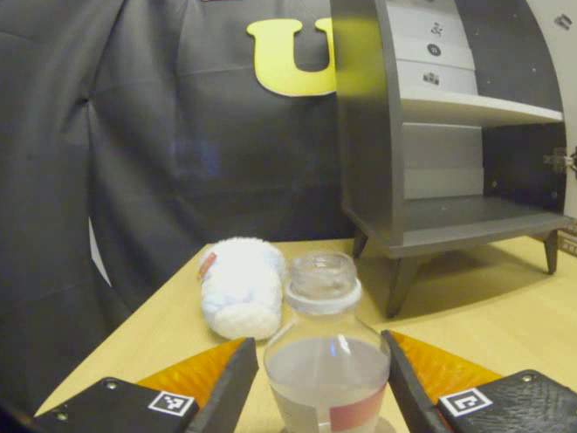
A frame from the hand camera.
What's the camera depth reading for the bottle at pixel <329, 387> (cm)? Answer: Close to 10.2 cm.
What's the camera depth reading for the spot at pixel <387, 134> (cm)? Answer: Close to 31.1 cm.
What's the camera depth reading for the spot at pixel <94, 168> (cm)? Answer: Close to 69.8 cm.
What's the camera depth reading for the spot at pixel <230, 102> (cm)? Answer: Close to 71.7 cm.
What's the camera depth reading for the spot at pixel <491, 341> (cm)? Answer: Close to 26.8 cm.
